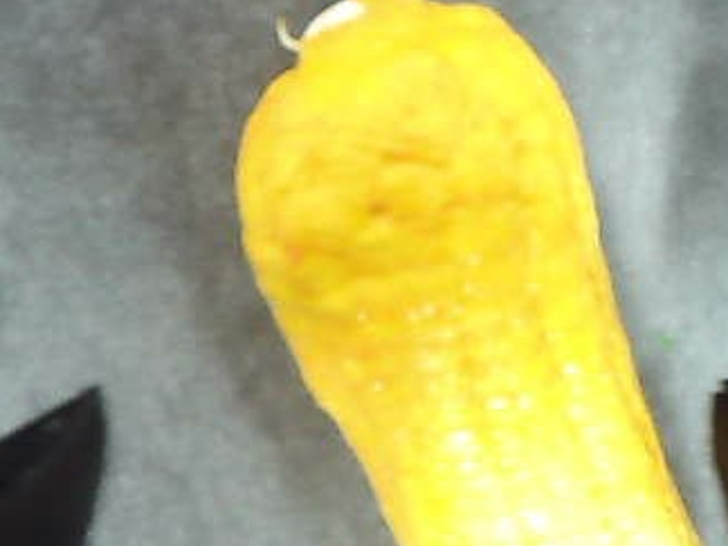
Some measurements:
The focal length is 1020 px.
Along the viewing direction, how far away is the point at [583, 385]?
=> About 130 millimeters
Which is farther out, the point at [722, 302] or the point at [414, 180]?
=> The point at [722, 302]
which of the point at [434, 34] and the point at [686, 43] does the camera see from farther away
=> The point at [686, 43]
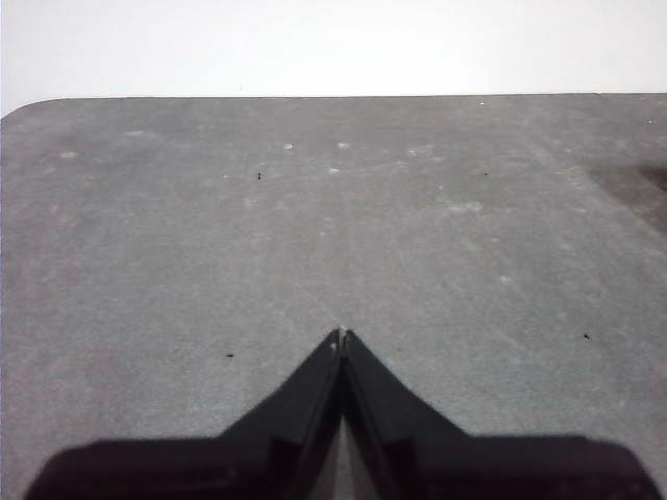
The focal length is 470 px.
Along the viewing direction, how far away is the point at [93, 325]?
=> About 293 millimeters
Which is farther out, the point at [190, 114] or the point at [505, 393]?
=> The point at [190, 114]
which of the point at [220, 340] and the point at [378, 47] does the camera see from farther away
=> The point at [378, 47]
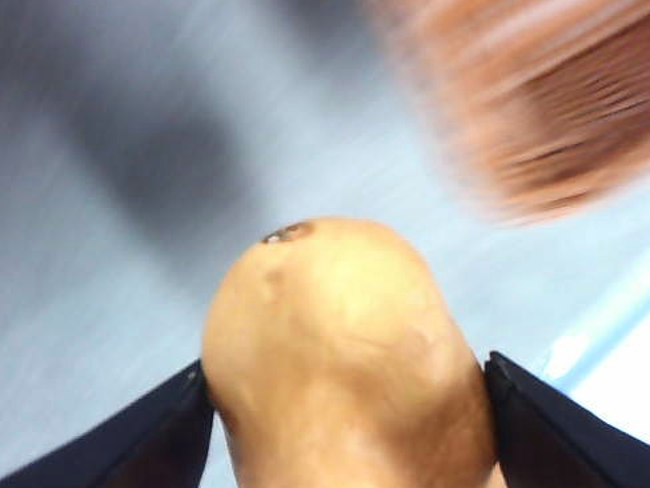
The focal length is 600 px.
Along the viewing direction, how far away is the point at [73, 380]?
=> About 249 millimeters
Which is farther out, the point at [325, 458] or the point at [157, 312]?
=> The point at [157, 312]
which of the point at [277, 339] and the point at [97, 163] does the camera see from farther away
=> The point at [97, 163]
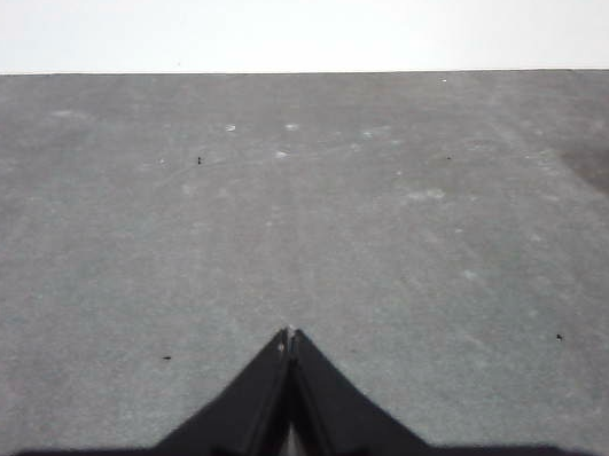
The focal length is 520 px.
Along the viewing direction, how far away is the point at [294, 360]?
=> About 111 millimeters
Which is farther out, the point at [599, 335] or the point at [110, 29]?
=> The point at [110, 29]
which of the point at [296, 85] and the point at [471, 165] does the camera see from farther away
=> The point at [296, 85]
